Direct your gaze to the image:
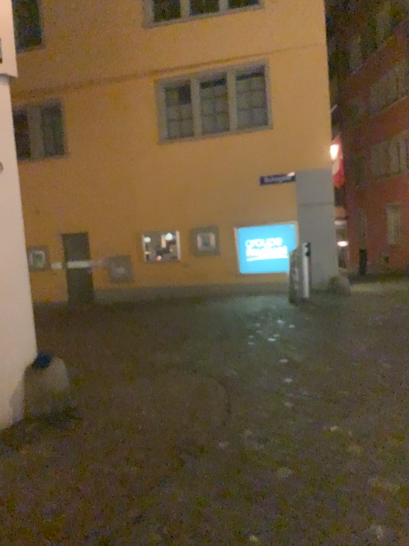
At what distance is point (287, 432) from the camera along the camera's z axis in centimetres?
348

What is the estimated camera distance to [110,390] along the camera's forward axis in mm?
4660

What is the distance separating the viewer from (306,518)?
95.9 inches

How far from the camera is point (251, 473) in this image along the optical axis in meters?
2.94

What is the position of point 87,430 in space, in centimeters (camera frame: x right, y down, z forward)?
(-95, 134, 376)

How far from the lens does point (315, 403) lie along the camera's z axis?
13.2ft

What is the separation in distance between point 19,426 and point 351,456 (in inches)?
105

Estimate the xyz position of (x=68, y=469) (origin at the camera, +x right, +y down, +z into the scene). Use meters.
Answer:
(-0.94, 1.40, 3.19)

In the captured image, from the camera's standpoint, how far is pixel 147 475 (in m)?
3.04

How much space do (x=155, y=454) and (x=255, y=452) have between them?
28.4 inches

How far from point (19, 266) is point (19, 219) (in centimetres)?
41

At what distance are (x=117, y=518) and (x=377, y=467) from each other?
1.61 m

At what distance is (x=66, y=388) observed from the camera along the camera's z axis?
4234 millimetres

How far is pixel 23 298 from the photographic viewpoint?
4109 mm

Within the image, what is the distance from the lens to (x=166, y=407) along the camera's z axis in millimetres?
4184

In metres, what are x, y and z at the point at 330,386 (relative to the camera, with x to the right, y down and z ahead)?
(1.21, 1.14, 4.40)
